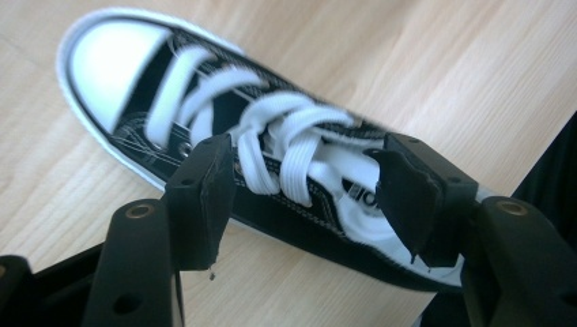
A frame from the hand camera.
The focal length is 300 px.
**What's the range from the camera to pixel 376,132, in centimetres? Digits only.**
15.9

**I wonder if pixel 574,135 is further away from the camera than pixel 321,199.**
yes

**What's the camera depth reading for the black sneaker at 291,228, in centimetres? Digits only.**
17.7

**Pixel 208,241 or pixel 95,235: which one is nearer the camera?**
pixel 208,241

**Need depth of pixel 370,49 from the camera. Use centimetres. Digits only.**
19.4

